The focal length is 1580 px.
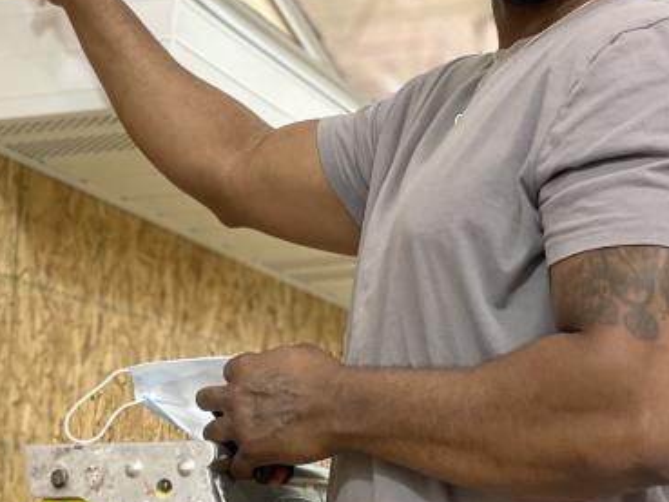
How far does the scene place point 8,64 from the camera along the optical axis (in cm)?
320

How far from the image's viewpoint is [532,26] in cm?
203

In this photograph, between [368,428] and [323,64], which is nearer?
[368,428]

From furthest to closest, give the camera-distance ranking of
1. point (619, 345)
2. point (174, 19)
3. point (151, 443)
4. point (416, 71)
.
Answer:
point (416, 71)
point (174, 19)
point (151, 443)
point (619, 345)

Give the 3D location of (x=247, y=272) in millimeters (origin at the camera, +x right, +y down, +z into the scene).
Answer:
(-254, 64, 4597)

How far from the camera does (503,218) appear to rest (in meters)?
1.71

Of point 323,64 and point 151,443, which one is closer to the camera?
point 151,443

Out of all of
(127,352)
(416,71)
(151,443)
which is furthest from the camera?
(416,71)

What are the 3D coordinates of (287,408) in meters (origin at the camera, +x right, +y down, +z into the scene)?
(-0.05, 0.18, 1.76)

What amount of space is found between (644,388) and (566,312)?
0.11m

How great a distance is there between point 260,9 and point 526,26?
2.12 m

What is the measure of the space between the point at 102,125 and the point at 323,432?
5.33ft

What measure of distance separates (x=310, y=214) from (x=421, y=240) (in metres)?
0.57

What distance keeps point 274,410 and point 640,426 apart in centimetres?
43

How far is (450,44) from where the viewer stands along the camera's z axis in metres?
11.8

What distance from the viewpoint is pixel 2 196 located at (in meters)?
3.43

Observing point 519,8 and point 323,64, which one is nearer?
point 519,8

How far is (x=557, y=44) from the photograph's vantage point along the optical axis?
5.84 ft

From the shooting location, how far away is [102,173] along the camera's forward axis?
357cm

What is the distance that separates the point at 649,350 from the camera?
155cm

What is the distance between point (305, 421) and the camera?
5.73ft

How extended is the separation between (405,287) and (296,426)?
20 centimetres

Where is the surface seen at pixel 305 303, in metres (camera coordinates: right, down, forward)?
(-0.09, 0.17, 5.05)
